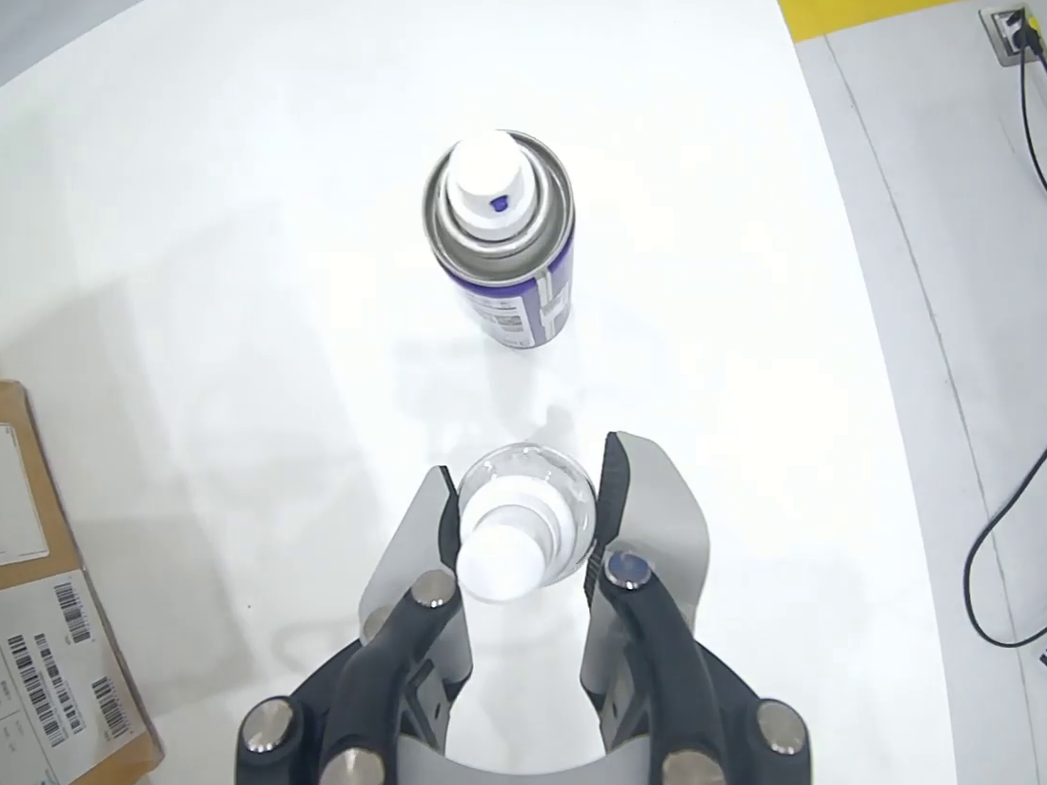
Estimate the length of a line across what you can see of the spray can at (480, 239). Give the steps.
Actual size ≈ 3.9 cm
Edges: (428, 239), (573, 239)
Apparent size = 573 − 428 = 145 px
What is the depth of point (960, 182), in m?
0.74
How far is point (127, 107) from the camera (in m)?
0.22
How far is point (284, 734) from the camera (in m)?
0.07
